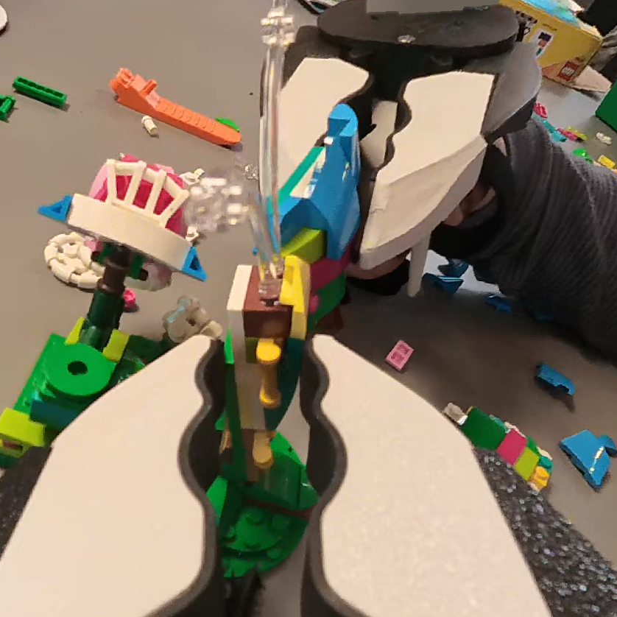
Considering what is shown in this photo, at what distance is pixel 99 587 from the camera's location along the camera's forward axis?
0.215ft

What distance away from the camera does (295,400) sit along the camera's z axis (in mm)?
224

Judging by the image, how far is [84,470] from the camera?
0.275ft

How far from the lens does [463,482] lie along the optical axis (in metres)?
0.09

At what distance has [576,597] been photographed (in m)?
0.07

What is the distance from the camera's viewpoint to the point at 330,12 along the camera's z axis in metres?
0.25

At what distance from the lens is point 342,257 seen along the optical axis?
0.16m

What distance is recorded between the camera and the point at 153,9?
0.45m

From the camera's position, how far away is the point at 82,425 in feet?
0.31
